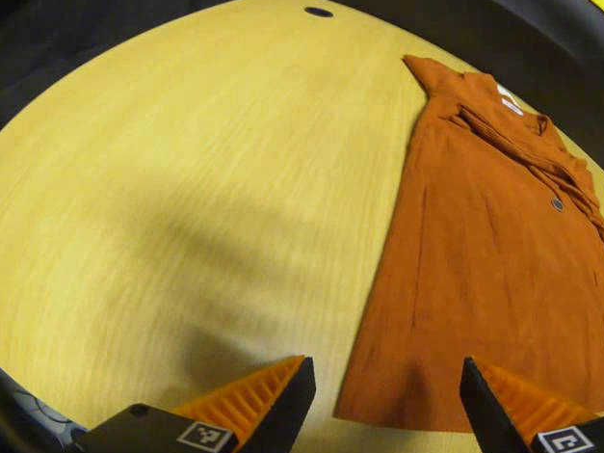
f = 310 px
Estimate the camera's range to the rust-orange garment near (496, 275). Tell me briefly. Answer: The rust-orange garment near (496, 275) sits 0.195 metres from the camera.
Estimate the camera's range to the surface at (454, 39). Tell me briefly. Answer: The surface at (454, 39) sits 0.445 metres from the camera.
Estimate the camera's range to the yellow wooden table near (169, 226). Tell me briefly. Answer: The yellow wooden table near (169, 226) sits 0.156 metres from the camera.
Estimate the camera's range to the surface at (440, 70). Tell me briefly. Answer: The surface at (440, 70) sits 0.353 metres from the camera.
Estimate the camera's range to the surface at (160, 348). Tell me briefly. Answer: The surface at (160, 348) sits 0.123 metres from the camera.
